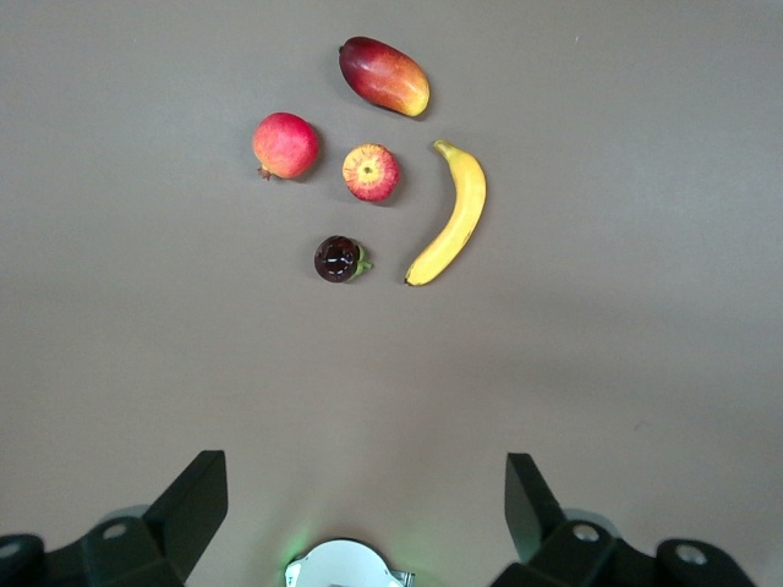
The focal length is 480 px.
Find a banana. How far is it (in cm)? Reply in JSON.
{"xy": [433, 259], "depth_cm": 60.8}
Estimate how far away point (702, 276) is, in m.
0.63
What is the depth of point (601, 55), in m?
0.59
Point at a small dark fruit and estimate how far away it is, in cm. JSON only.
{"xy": [340, 262], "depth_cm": 60.9}
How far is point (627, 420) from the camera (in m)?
0.67
